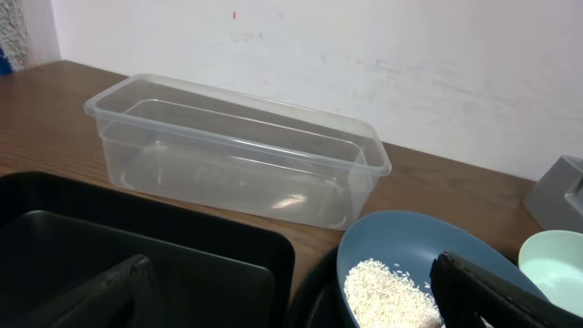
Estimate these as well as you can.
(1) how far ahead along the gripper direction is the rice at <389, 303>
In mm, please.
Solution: 117
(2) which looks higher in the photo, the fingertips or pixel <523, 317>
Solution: the fingertips
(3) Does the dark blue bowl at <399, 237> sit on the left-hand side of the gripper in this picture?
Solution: no
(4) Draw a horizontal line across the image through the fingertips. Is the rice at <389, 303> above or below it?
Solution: below
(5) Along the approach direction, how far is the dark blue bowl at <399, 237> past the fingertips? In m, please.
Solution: 0.192
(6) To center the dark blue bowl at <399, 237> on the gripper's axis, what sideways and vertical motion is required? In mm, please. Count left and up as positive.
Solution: -119, -148
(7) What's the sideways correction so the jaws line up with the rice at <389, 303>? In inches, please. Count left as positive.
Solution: -3.5
